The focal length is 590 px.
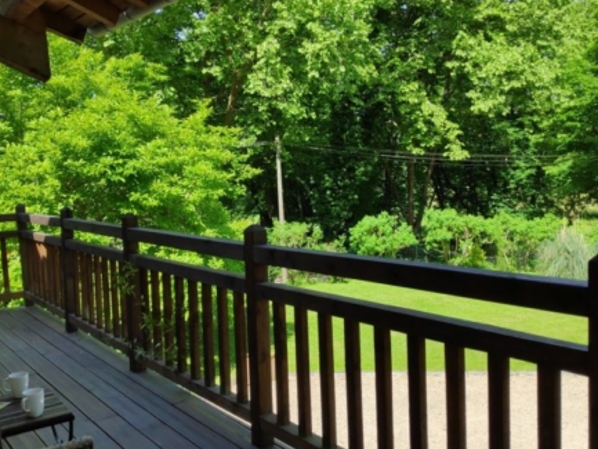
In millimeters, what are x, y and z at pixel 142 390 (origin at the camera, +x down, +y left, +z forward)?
(990, 933, 3597)

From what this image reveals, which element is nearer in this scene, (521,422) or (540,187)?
(521,422)

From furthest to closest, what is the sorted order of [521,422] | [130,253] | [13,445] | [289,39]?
[289,39], [521,422], [130,253], [13,445]

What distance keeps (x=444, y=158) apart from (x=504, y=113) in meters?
2.28

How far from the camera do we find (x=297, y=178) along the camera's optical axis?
19900 mm

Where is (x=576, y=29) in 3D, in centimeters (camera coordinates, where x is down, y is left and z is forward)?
(-638, -909, 1917)

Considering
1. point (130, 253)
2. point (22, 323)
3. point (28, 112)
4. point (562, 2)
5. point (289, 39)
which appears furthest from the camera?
point (562, 2)

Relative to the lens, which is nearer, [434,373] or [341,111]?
[434,373]

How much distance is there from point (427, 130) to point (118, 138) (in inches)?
446

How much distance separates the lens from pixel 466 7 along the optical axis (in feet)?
55.7

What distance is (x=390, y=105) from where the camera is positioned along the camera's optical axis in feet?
60.5

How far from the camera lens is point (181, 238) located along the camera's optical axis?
10.6 ft

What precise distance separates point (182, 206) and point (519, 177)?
14.6m

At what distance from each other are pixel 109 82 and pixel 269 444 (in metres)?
7.69

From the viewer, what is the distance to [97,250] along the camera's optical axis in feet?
14.2

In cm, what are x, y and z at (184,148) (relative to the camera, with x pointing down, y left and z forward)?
(-116, 174, 904)

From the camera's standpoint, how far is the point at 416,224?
20.4m

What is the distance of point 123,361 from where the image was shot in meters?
4.19

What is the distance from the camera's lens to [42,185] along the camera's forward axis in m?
7.98

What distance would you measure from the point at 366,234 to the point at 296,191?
4.96m

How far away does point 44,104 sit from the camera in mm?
9452

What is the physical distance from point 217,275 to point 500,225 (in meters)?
13.4
